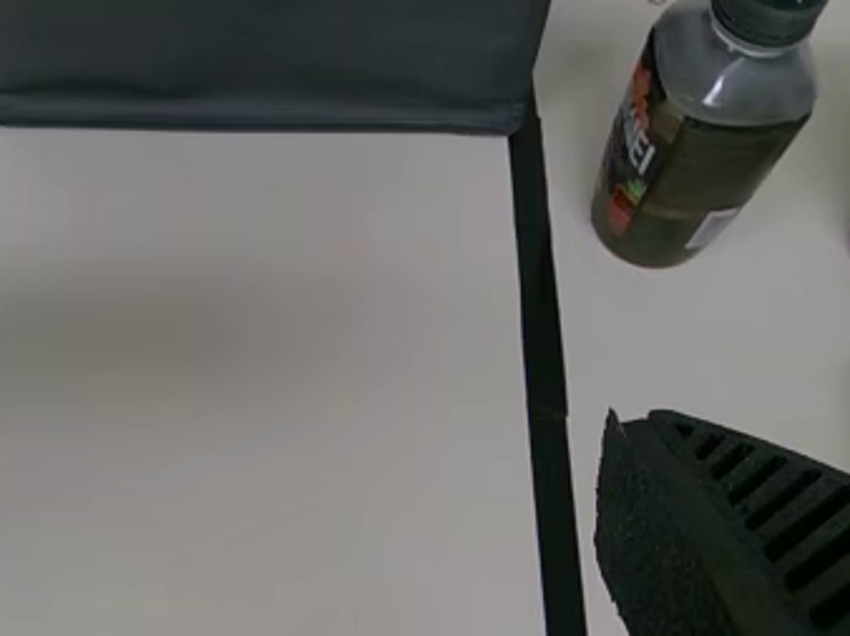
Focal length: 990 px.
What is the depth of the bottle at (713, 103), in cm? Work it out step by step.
Actual size ≈ 7.1 cm
Endpoints: (637, 65), (790, 141)
Size in pixels = √((790 - 637)² + (141 - 65)²) = 171 px
Depth = focal length · actual size / size in pixels = 990 · 7.1 / 171 = 41.1 cm
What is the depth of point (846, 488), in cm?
9.0
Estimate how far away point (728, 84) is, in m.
0.394
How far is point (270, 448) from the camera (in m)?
0.466
